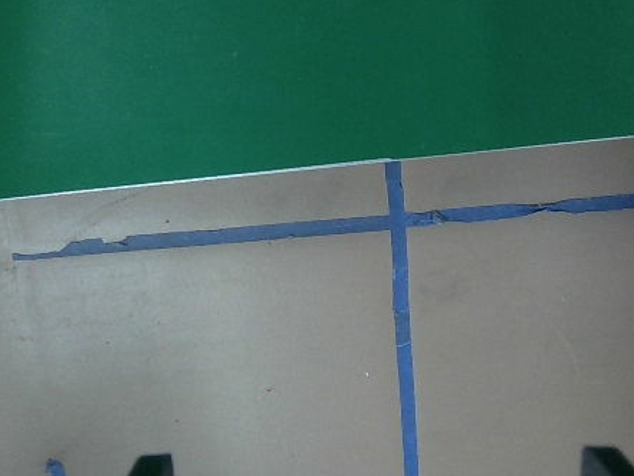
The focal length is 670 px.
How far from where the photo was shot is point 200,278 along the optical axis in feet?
1.44

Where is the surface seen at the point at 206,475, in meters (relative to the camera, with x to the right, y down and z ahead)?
(-0.077, 0.166, 0.472)

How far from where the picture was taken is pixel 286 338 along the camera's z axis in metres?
0.45

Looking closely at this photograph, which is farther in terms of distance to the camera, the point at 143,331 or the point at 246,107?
the point at 143,331

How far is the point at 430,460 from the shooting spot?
0.47 metres

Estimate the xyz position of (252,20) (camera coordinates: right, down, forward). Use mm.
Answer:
(-33, -109, 335)

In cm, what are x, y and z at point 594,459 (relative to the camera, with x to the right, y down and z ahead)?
(5.7, 4.6, 13.8)

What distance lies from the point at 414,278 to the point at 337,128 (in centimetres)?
13.5

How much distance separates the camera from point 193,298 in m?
0.44

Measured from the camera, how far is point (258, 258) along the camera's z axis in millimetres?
435

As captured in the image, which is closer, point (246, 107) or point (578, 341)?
point (246, 107)

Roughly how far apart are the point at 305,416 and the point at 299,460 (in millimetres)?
34

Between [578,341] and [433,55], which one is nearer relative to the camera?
[433,55]

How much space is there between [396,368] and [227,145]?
19.9 centimetres

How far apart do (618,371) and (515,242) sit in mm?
118

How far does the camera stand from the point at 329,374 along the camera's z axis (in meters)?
0.45

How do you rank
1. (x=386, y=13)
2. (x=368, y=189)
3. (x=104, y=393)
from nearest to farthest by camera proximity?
(x=386, y=13) < (x=368, y=189) < (x=104, y=393)

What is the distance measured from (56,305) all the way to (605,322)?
36.3 centimetres

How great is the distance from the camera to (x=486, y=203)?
425mm

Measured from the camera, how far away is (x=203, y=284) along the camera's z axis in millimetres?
439

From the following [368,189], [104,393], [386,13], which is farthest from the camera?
[104,393]

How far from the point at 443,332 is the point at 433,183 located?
10.1 cm

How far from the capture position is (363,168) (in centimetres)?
42.0
